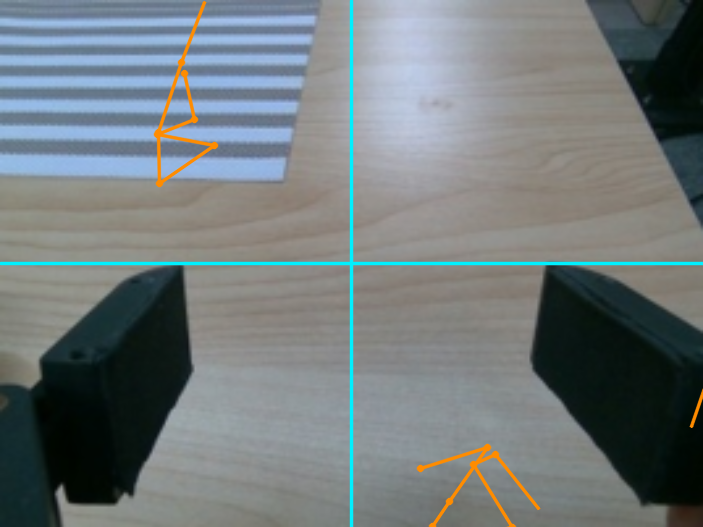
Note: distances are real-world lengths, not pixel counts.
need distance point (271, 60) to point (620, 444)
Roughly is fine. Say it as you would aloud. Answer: twenty-six centimetres
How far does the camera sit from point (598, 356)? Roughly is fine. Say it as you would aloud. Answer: eight centimetres
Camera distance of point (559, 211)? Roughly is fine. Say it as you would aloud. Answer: twenty centimetres
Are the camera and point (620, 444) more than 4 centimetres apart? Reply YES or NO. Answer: YES
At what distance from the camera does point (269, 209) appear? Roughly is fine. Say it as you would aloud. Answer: twenty centimetres
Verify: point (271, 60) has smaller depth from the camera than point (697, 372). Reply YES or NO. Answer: NO
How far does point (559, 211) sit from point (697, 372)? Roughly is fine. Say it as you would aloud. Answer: fifteen centimetres
